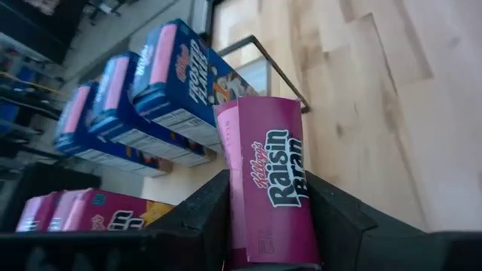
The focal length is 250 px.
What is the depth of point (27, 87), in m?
2.813
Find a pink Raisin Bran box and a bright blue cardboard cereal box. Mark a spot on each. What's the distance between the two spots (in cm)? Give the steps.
Pink Raisin Bran box: pixel (273, 240), depth: about 7.6 cm
Bright blue cardboard cereal box: pixel (186, 81), depth: about 18.3 cm
Difference in the image plane: about 9.1 cm
Depth difference = 18.3 - 7.6 = 10.7 cm
Total distance = sqrt(difference in the image plane^2 + depth difference^2) = sqrt(9.1^2 + 10.7^2) = 14.0 cm
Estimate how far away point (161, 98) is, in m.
0.166
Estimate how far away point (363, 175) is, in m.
0.324
